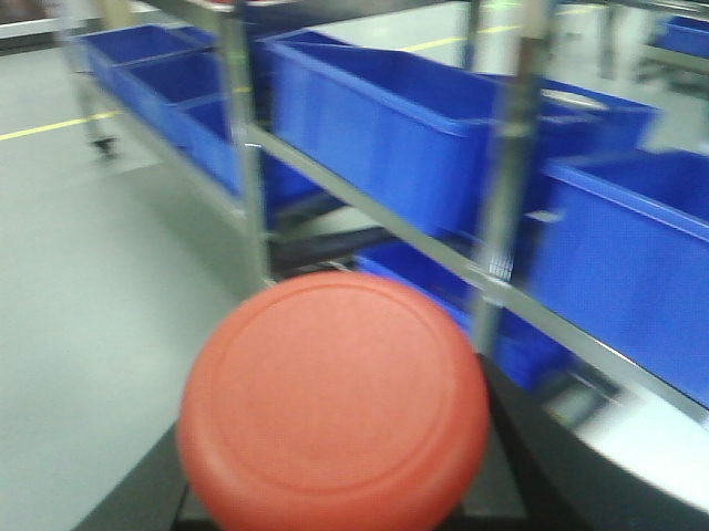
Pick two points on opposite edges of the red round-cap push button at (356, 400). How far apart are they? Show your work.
Physical size ≈ 4.6 cm
Edge pixels: (182, 400), (487, 400)
Apparent size = 487 − 182 = 305 px
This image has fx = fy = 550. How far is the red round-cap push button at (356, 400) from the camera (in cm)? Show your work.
Depth = focal length × physical size ÷ apparent size = 550 × 4.6 ÷ 305 = 8.3 cm
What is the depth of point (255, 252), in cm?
136.1
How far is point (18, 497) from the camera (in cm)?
119.3
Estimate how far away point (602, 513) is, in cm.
6.8
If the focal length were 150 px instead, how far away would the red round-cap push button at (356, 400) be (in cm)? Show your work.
Depth = focal length × physical size ÷ apparent size = 150 × 4.6 ÷ 305 = 2.3 cm
